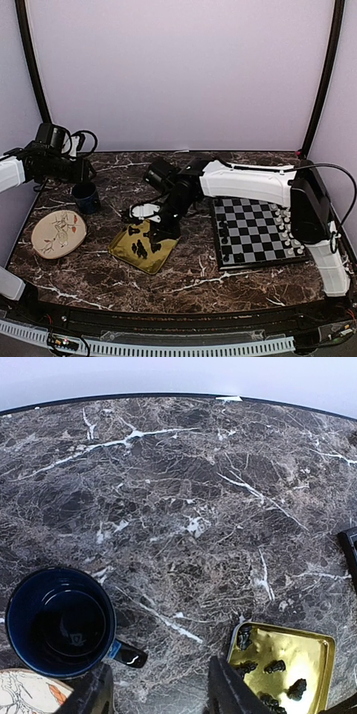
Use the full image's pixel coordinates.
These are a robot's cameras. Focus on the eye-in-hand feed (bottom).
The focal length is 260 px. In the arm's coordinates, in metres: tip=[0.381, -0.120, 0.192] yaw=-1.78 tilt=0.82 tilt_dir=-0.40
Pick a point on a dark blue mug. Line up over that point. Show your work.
Dark blue mug: at (61, 621)
Where the gripper would land: (134, 653)
Offset right in the picture ≈ -0.072 m
Offset up in the picture ≈ 0.027 m
Picture right, in the arm's axes = (cos(yaw), sin(yaw)) = (cos(-1.78), sin(-1.78)) = (-0.208, -0.978)
Picture up, in the arm's axes = (-sin(yaw), cos(yaw)) = (0.978, -0.208)
Move = offset right × picture right + offset up × picture up = -0.072 × (-0.208, -0.978) + 0.027 × (0.978, -0.208) = (0.041, 0.065) m
New position = tip + move = (0.381, -0.120) + (0.041, 0.065) = (0.422, -0.055) m
Distance to move = √(0.041² + 0.065²) = 0.077 m
Already lined up (within 0.02 m)? 0.077 ≥ 0.02, so no
